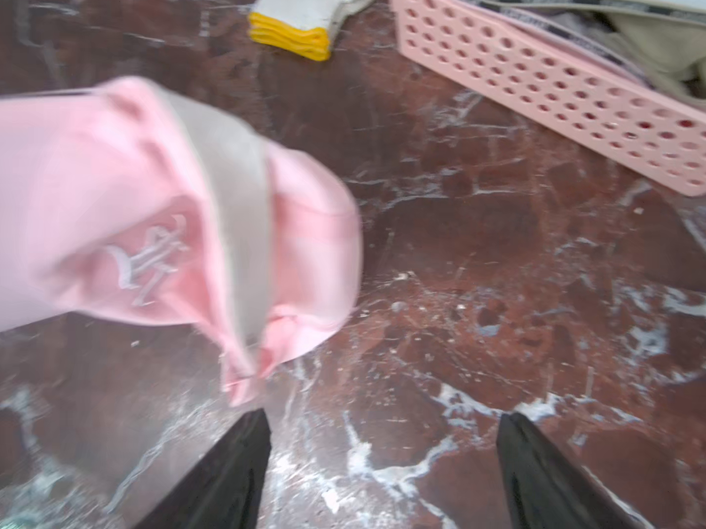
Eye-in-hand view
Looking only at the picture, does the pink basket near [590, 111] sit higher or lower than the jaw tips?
higher
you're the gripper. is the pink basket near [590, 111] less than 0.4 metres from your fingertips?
yep
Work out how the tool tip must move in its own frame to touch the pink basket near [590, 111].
0.149 metres right / 0.056 metres up / 0.190 metres forward
